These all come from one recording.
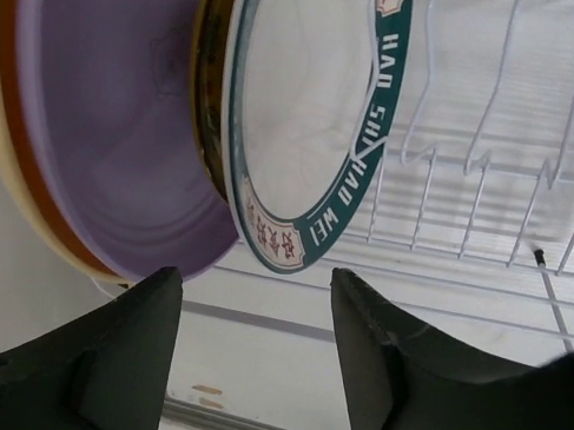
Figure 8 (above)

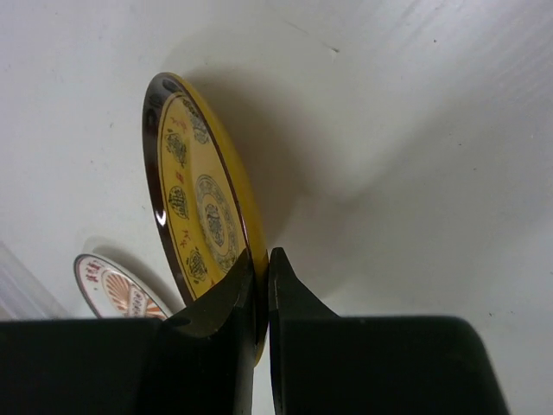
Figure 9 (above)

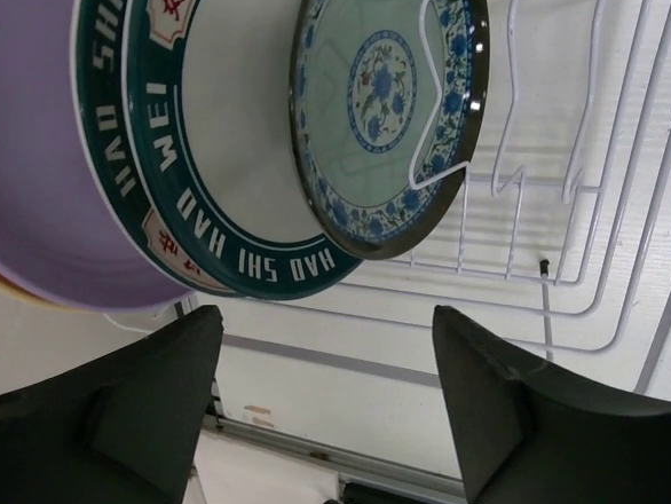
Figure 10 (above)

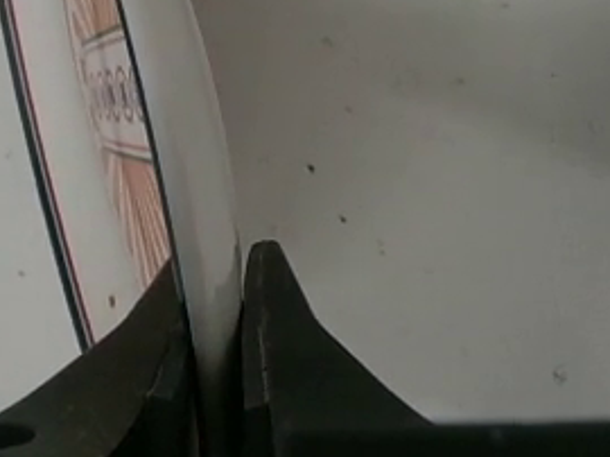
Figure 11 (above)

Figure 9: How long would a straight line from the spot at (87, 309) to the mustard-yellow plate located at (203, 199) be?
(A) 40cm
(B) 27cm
(A) 40cm
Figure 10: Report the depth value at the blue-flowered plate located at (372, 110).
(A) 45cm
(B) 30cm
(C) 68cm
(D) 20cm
(D) 20cm
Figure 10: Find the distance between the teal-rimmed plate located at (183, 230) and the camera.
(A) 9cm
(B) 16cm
(B) 16cm
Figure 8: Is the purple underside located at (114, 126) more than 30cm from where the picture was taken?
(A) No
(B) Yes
(A) No
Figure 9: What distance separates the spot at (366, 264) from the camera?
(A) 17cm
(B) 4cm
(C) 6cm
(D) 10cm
(A) 17cm
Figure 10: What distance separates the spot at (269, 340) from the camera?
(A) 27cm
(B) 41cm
(B) 41cm
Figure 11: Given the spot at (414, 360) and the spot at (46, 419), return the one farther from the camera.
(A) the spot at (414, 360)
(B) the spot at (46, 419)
(A) the spot at (414, 360)
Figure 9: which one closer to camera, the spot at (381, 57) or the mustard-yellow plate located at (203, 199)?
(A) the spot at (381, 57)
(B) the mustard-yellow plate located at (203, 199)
(A) the spot at (381, 57)
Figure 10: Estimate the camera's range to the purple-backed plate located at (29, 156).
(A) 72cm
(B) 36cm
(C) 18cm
(C) 18cm
